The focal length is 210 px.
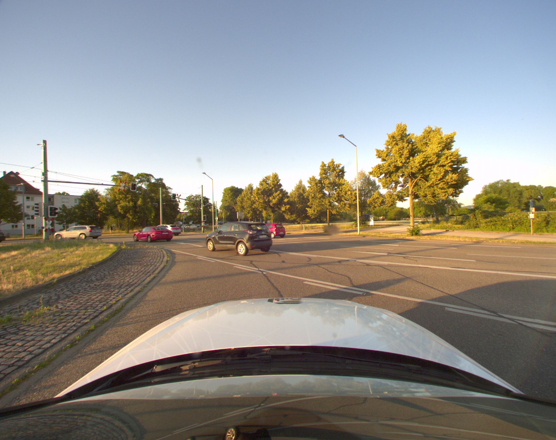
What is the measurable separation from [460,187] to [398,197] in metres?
5.14

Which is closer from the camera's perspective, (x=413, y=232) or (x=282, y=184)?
(x=413, y=232)

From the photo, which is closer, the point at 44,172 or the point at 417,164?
the point at 417,164

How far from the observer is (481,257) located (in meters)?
8.56

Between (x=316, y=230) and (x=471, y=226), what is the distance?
18507mm

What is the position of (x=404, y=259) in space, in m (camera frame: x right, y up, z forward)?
(4.84, -1.59, 8.26)

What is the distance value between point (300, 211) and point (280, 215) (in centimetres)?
3873

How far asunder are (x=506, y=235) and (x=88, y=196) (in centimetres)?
6772

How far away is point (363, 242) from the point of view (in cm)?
1471

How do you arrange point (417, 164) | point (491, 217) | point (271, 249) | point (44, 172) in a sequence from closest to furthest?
point (271, 249) → point (417, 164) → point (44, 172) → point (491, 217)

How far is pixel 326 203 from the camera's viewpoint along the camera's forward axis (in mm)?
25333

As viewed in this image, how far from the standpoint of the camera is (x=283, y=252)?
33.5ft

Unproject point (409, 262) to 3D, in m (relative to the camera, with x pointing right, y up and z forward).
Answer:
(4.65, -1.57, 7.58)

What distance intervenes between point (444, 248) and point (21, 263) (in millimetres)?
18594

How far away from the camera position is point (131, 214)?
3925cm

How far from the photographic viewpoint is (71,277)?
5499mm

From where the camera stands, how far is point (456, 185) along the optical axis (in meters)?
17.7

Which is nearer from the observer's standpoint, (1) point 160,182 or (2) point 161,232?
(2) point 161,232

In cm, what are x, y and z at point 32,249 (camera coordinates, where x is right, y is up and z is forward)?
(-1385, -170, 1154)

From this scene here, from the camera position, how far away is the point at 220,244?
10.8 m

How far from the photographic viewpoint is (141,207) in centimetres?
3918

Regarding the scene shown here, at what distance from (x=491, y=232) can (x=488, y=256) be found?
14.5 m

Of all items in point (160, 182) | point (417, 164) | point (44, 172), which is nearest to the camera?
point (417, 164)
